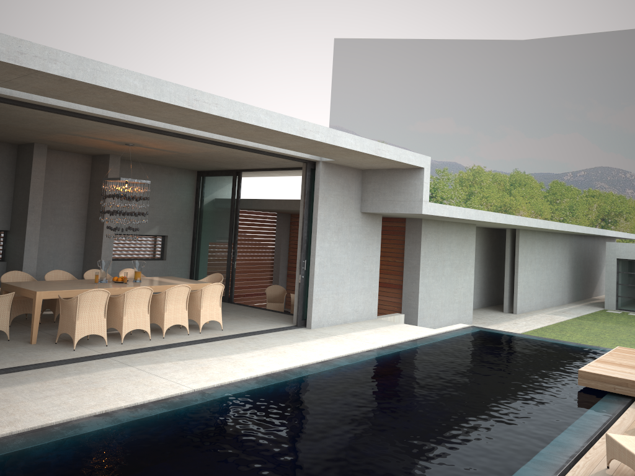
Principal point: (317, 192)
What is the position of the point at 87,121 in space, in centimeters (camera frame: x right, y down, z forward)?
(-327, -101, 779)

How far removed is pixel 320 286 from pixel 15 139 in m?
6.40

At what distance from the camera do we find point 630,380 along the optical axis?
23.0 feet

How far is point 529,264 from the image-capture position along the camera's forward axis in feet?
66.0

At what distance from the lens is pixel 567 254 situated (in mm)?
23790

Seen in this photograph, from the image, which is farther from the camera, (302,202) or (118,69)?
(302,202)

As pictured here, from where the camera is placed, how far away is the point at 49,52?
17.2ft

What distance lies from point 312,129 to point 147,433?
4761 millimetres

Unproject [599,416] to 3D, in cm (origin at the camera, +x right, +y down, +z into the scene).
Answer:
(321, 255, 622)

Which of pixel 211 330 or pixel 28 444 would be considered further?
pixel 211 330

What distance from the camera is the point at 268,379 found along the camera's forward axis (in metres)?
6.96

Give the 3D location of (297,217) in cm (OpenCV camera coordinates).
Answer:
(-63, 78, 1703)

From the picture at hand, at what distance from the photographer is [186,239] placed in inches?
557

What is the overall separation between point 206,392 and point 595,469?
157 inches

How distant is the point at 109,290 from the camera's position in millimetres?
8859

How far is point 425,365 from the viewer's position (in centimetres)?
816

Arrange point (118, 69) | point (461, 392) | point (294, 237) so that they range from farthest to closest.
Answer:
point (294, 237), point (461, 392), point (118, 69)

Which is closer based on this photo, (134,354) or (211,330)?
(134,354)

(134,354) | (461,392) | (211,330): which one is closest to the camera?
(461,392)

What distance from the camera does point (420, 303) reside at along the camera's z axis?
13826 millimetres

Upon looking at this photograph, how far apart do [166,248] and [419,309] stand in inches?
257

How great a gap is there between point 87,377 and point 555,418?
542 cm

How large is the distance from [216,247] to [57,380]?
7398mm
